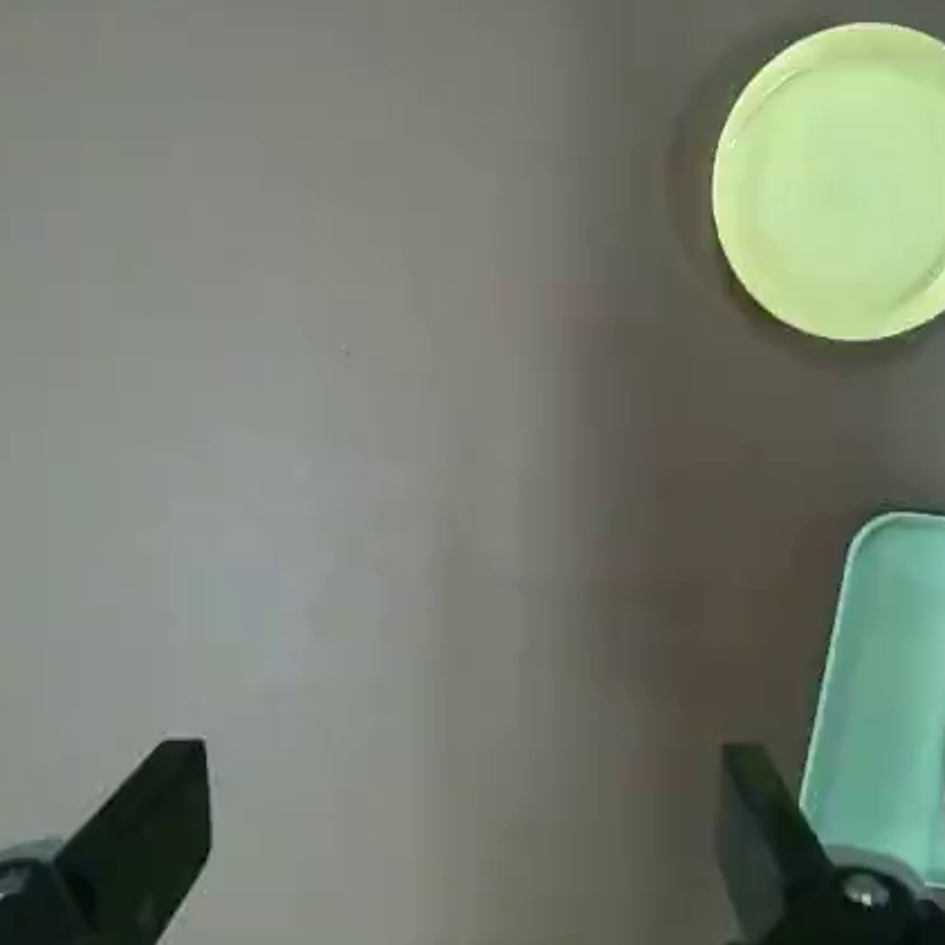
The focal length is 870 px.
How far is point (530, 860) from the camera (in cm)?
60.7
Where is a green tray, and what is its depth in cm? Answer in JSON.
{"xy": [923, 575], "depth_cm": 58.4}
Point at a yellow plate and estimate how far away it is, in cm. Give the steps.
Location: (863, 153)
Opposite edges: (861, 25), (861, 340)
Span in pixels = 340 − 25 = 315 px
Real span ≈ 18.5 cm
Distance = focal length × real span / span in pixels = 870 × 18.5 / 315 = 51.1 cm
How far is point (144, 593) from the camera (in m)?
0.565
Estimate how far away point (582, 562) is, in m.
0.574
